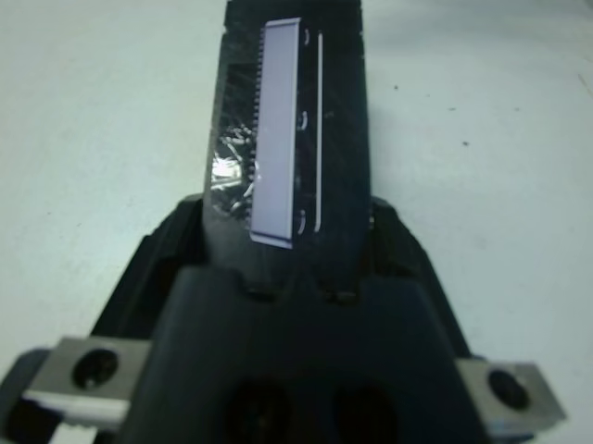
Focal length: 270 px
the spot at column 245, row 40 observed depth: 9.8 cm.
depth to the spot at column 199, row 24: 15.6 cm.
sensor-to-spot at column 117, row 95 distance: 13.0 cm.
